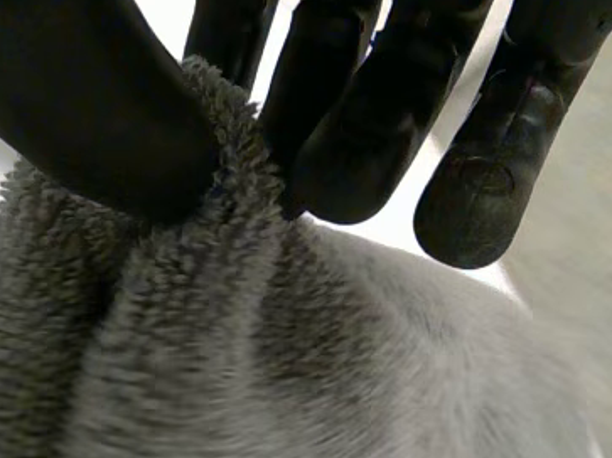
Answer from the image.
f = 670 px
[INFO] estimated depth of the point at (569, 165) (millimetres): 777
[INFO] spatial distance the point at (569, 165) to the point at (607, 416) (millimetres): 281
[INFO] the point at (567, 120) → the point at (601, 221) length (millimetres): 137
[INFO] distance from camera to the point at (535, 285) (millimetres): 752
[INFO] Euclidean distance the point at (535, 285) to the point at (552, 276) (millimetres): 20
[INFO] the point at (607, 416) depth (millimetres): 654
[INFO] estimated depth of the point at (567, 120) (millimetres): 799
